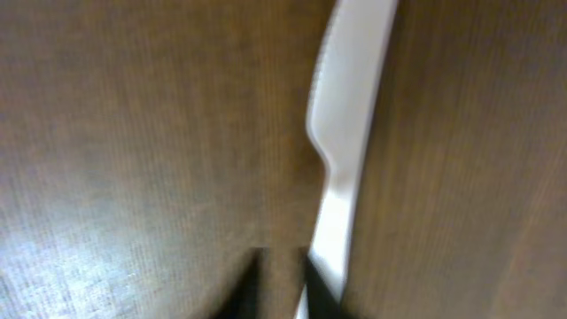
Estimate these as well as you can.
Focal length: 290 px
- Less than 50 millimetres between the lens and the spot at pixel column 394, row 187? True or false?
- False.
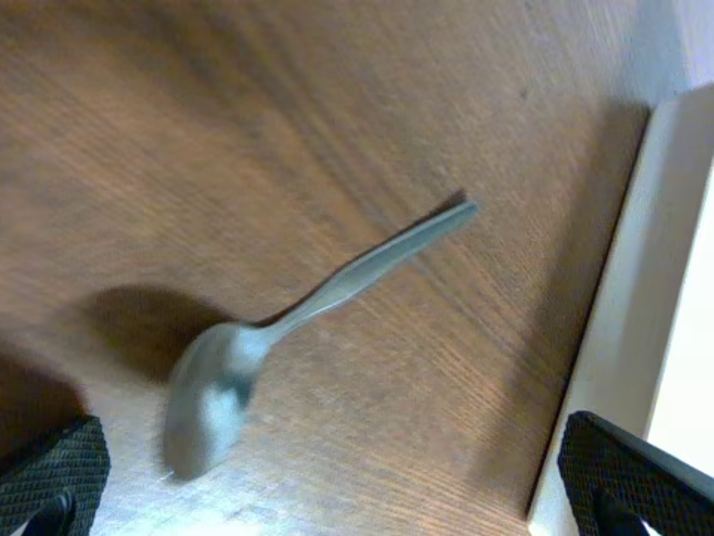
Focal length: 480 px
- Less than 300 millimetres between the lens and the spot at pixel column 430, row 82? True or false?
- True.
